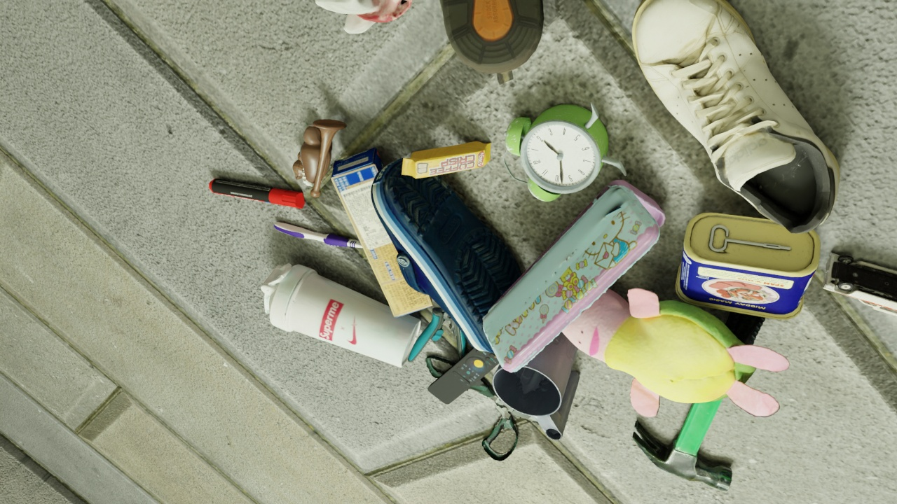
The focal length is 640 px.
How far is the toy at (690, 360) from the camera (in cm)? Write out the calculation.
Opposite edges: (576, 319), (775, 413)
Physical size across the line of sight ≈ 23.3 cm
Size in pixels = √((775 - 576)² + (413 - 319)²) = 220 px
Distance = focal length × physical size / size in pixels = 640 × 23.3 / 220 = 67.8 cm
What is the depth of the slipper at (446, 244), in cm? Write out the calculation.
Opposite edges: (372, 196), (491, 350)
Physical size across the line of sight ≈ 22.6 cm
Size in pixels = √((491 - 372)² + (350 - 196)²) = 195 px
Distance = focal length × physical size / size in pixels = 640 × 22.6 / 195 = 74.2 cm
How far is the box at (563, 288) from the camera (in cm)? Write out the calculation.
Opposite edges: (650, 198), (496, 357)
Physical size across the line of sight ≈ 22.1 cm
Size in pixels = √((650 - 496)² + (357 - 198)²) = 221 px
Distance = focal length × physical size / size in pixels = 640 × 22.1 / 221 = 64.0 cm
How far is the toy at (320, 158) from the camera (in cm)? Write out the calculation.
Opposite edges: (340, 120), (311, 196)
Physical size across the line of sight ≈ 9.6 cm
Size in pixels = √((340 - 311)² + (196 - 120)²) = 81 px
Distance = focal length × physical size / size in pixels = 640 × 9.6 / 81 = 75.9 cm
